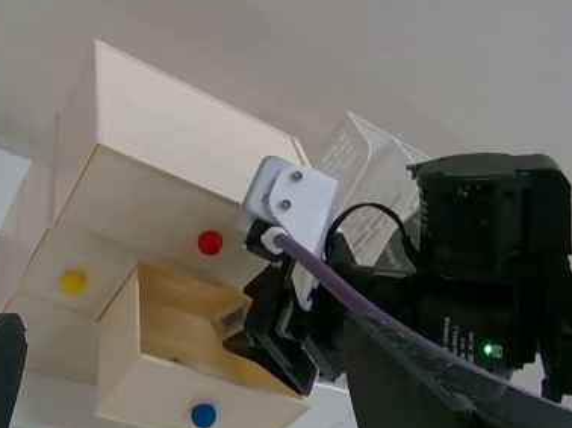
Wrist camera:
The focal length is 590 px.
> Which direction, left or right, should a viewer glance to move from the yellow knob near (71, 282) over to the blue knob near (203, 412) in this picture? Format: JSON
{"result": "right"}
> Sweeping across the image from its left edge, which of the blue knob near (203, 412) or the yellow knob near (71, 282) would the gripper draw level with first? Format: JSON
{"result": "the yellow knob"}
